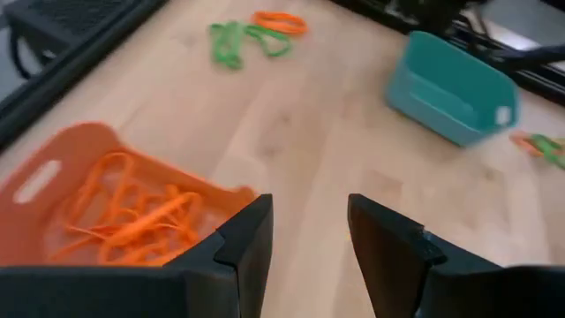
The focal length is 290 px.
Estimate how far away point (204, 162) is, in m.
0.270
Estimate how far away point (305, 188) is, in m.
0.284
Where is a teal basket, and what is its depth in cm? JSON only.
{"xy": [450, 92], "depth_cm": 41.1}
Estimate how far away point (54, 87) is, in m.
0.251
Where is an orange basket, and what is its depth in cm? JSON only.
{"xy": [85, 170], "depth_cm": 22.1}
